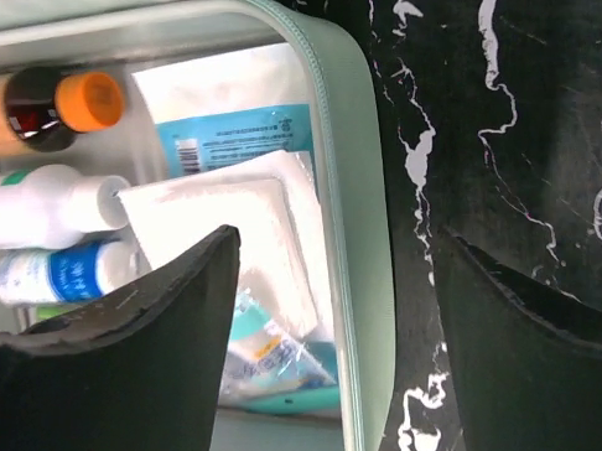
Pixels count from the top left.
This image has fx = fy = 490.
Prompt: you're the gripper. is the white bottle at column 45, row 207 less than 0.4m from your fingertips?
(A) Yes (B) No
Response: A

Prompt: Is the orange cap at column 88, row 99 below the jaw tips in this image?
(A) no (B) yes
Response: A

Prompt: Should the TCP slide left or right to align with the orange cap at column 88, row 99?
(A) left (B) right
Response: A

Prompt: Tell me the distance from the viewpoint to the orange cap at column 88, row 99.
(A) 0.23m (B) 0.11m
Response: A

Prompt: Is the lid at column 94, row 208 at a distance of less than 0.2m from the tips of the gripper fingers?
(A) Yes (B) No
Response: A

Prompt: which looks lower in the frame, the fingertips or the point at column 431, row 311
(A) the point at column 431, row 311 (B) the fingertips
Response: A

